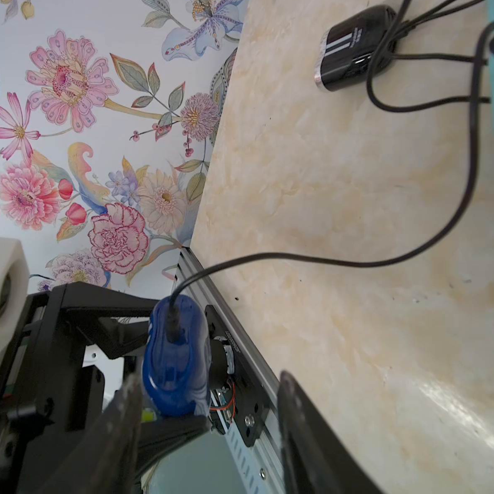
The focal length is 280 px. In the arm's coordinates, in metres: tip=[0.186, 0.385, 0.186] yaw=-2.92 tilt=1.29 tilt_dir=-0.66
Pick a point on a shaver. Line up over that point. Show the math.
Shaver: at (174, 361)
Where the gripper would land: (484, 378)
Error right in the image ≈ -0.038 m
Error up in the image ≈ 0.009 m
Image right, in the arm's axes = (cos(yaw), sin(yaw)) = (cos(-2.92), sin(-2.92)) = (-0.976, -0.220)
Image up, in the arm's axes = (-sin(yaw), cos(yaw)) = (0.220, -0.976)
Move = error right · image right + error up · image up = -0.038 · (-0.976, -0.220) + 0.009 · (0.220, -0.976) = (0.039, 0.000) m
Goal = tip + move = (0.186, 0.385) + (0.039, 0.000) = (0.225, 0.385) m
Length of the move = √(0.039² + 0.000²) = 0.039 m
Lined up before moving (within 0.02 m)? 0.039 ≥ 0.02, so no
